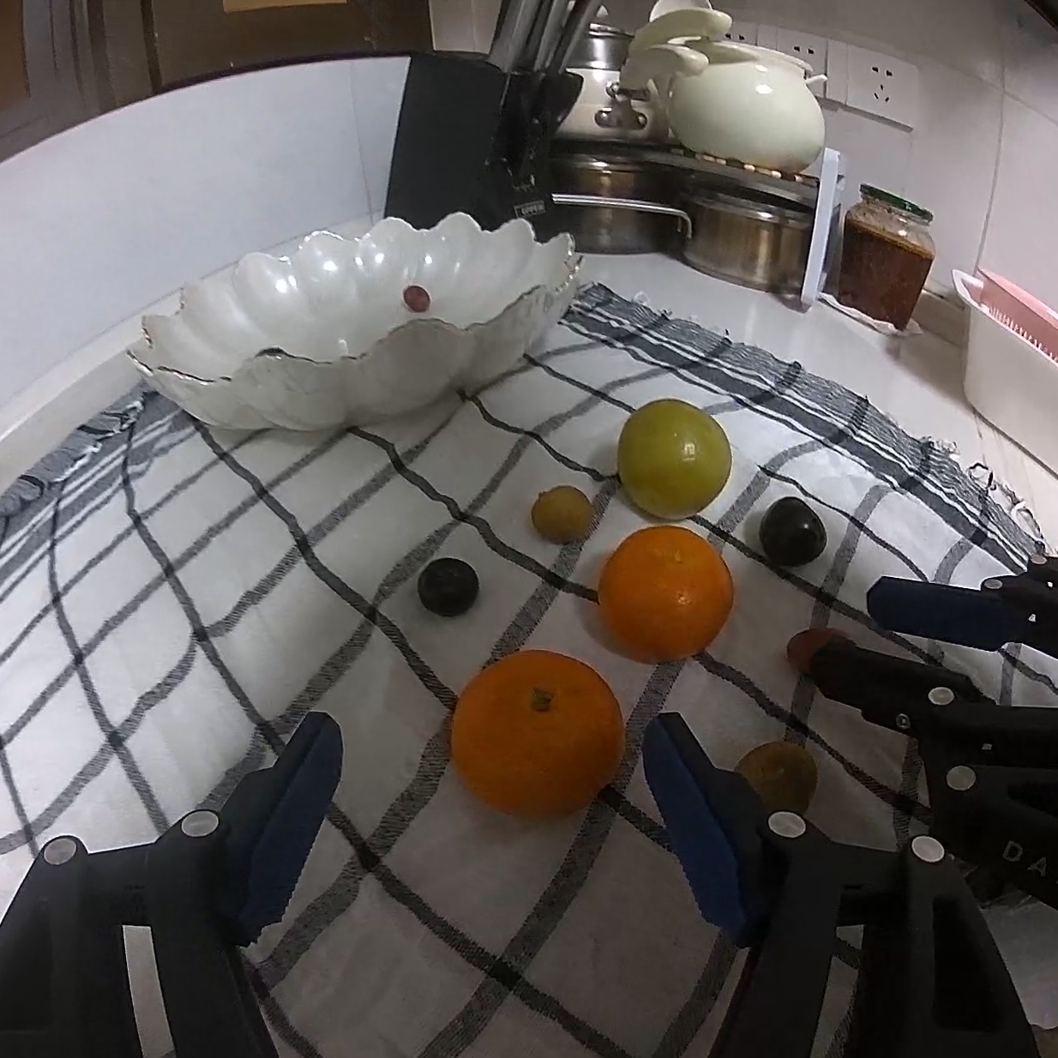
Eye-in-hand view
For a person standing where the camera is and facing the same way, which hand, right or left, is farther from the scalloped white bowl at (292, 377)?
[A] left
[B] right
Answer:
B
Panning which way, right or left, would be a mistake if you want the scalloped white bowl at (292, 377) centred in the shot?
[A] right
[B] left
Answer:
A
